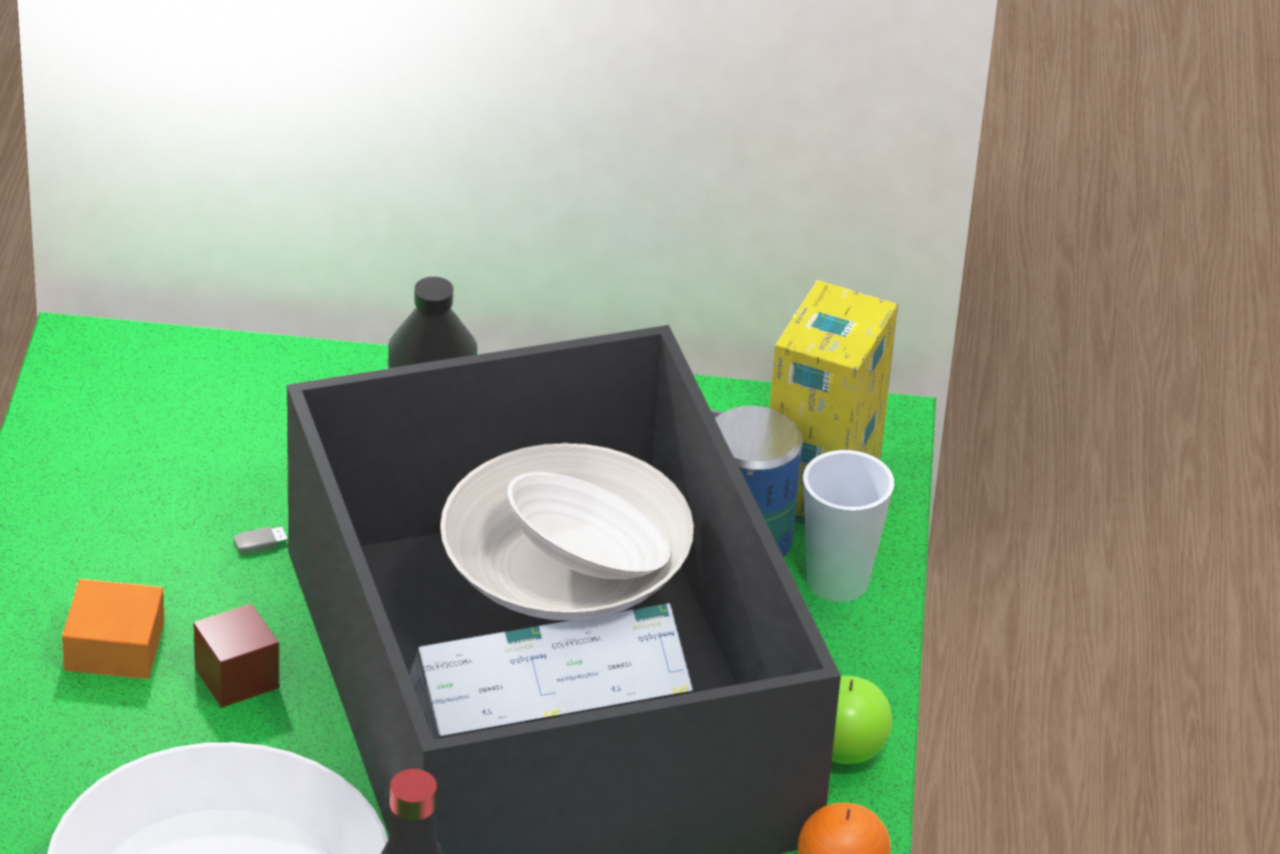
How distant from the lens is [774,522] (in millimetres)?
3128

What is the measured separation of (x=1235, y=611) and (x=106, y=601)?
5.950ft

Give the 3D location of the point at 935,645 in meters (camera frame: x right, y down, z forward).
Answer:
(0.323, 0.239, 4.445)

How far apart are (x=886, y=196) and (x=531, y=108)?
292 mm

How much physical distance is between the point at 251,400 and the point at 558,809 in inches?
23.58

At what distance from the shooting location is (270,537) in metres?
3.15

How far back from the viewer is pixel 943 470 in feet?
15.32

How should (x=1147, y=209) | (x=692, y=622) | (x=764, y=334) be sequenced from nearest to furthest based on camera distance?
(x=692, y=622) < (x=764, y=334) < (x=1147, y=209)

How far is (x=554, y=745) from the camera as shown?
9.130 ft

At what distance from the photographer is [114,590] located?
305.1 centimetres

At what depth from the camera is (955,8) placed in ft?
10.25

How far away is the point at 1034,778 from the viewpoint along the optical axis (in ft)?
14.09

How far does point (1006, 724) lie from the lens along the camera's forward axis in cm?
435.6

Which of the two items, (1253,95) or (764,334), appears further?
(1253,95)

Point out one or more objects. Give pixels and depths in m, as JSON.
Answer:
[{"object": "bowl", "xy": [586, 527], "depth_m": 3.052}]

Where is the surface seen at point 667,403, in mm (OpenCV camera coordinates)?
(21, -18, 3117)

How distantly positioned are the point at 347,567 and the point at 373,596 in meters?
0.06

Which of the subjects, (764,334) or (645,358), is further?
(764,334)
